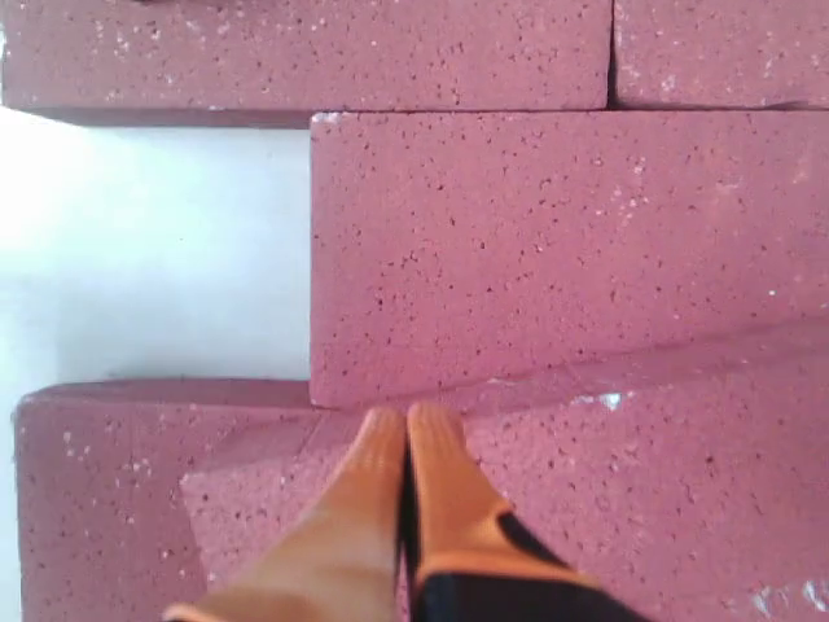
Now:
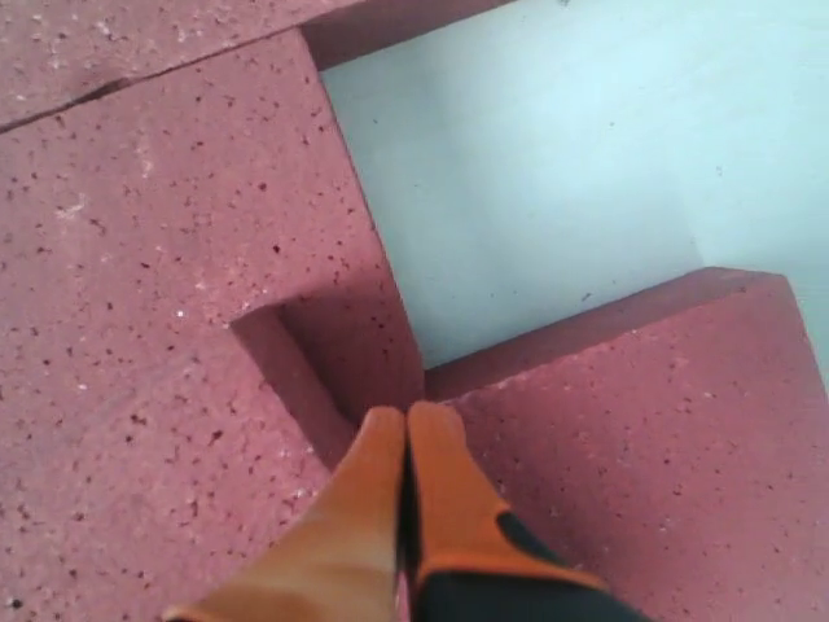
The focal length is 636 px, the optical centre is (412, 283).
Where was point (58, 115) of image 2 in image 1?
[750, 113]
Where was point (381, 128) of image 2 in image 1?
out of view
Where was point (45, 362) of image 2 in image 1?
[658, 289]
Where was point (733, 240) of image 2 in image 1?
out of view
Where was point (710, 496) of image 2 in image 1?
out of view
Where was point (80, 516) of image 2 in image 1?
[782, 423]
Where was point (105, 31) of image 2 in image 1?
[815, 63]
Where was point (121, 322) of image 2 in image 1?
[725, 281]
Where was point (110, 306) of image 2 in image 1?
[723, 267]
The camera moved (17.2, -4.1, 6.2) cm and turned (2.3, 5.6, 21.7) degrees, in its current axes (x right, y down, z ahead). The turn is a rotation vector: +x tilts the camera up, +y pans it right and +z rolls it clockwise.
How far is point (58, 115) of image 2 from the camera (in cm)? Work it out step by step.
Same point in image 1: (750, 113)
Lens distortion: small
Without the rotation = (750, 113) rotated by (-2.3, -5.6, -21.7) degrees = (596, 50)
Shift in x = 596 − 58 = 538 px
Pixels from centre = 596 − 412 = 184 px
Depth = (focal length × move right − pixels from centre × move ahead) ÷ shift = (636 × 17.2 − 184 × 6.2) ÷ 538 = (10939.2 − 1140.8) ÷ 538 = 9798.4 ÷ 538 = 18.2 cm
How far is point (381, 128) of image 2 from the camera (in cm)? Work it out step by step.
Same point in image 1: out of view, so can't triangulate
Depth by eye ≈ 23.8 cm
